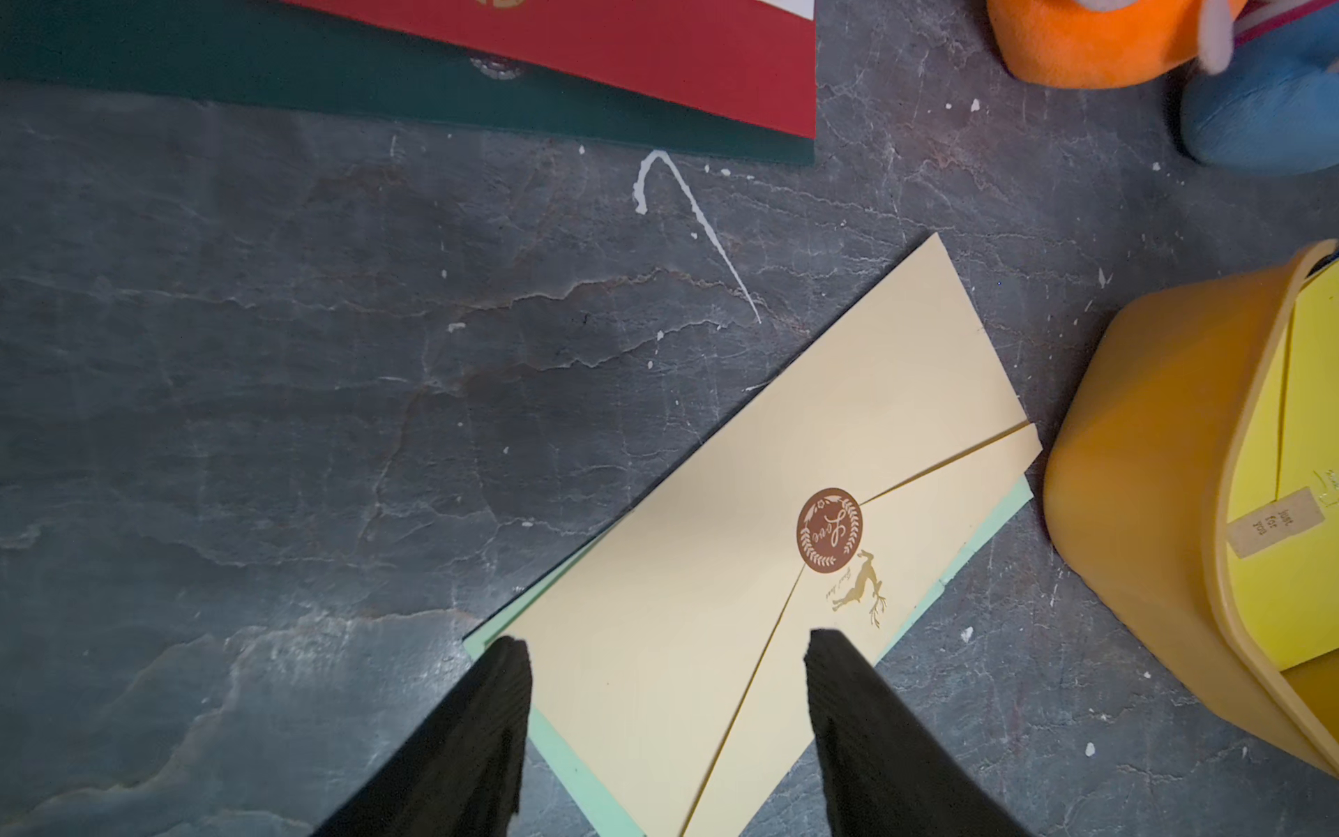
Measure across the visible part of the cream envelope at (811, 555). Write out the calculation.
Real size ~ 23.2 cm
Edges: (555, 776), (1011, 384)
Apparent size = sqrt((1011 - 555)**2 + (776 - 384)**2) = 601 px
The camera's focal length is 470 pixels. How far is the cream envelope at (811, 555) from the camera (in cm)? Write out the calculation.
Depth = focal length * real size / apparent size = 470 * 23.2 / 601 = 18.1 cm
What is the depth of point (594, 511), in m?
0.151
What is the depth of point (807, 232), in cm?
17.8
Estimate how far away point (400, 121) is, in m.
0.132
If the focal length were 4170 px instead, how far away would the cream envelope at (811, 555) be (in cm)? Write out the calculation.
Depth = focal length * real size / apparent size = 4170 * 23.2 / 601 = 161.0 cm
